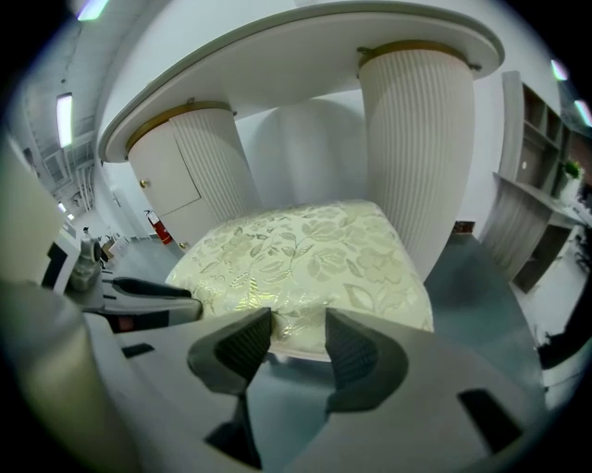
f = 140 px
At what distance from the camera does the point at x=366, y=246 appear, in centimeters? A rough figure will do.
~13 cm
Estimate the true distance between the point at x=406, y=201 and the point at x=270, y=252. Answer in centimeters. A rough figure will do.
~37 cm
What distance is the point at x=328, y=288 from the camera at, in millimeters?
~114 mm
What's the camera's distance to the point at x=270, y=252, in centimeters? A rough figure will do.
~15 cm
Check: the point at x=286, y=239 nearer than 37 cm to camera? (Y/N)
Y
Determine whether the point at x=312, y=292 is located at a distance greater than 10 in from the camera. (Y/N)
N
